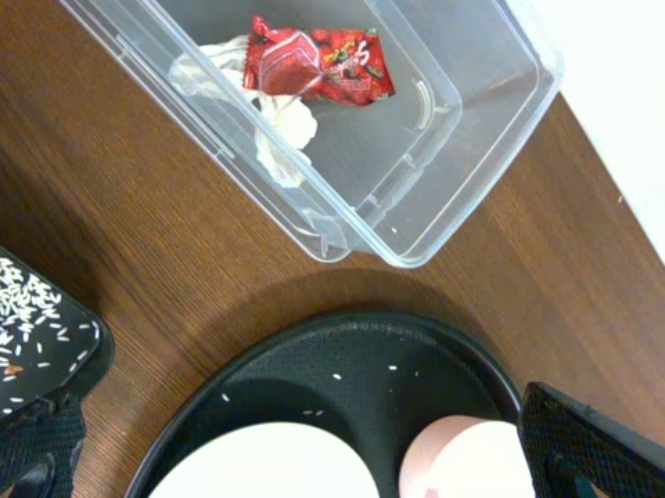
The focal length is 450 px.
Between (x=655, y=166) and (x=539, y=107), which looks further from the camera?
(x=655, y=166)

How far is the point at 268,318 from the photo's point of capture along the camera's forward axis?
1.068 ft

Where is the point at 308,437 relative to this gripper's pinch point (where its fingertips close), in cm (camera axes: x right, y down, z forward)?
(-1.1, 10.4, 23.1)

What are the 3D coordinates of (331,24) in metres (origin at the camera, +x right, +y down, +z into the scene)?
(-0.001, -0.172, 0.344)

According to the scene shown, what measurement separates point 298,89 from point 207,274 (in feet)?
0.456

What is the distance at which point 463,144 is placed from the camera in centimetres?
33.6

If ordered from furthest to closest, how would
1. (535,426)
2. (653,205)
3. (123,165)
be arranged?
(653,205) > (123,165) > (535,426)

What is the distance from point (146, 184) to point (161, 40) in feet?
0.292

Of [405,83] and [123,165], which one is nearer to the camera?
[123,165]

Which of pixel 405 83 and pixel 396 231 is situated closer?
pixel 396 231

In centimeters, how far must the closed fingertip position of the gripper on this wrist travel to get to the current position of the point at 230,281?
22.9

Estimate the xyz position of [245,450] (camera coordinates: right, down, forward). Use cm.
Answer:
(-6.1, 14.0, 30.9)

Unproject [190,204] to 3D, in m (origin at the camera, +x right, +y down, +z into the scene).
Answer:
(-0.097, -0.031, 0.301)

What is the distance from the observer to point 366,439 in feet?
1.172

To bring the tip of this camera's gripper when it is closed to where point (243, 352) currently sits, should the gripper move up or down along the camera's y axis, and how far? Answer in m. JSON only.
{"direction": "down", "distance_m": 0.039}

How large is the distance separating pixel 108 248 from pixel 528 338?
1.227 feet

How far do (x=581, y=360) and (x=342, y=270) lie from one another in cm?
28.6

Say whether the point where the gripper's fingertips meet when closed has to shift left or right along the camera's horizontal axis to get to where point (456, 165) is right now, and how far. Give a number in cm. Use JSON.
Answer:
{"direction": "right", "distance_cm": 9.2}

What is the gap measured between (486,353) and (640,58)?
27.2 cm

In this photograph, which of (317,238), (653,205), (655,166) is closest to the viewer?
(317,238)

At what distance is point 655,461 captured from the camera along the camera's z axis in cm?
6.5

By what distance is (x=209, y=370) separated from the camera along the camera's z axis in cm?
30.8

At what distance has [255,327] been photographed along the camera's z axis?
0.321 m

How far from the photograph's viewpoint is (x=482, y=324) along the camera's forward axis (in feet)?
1.353

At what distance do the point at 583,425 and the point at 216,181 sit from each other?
273 mm

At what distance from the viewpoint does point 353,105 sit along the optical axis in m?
0.329

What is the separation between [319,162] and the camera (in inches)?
13.40
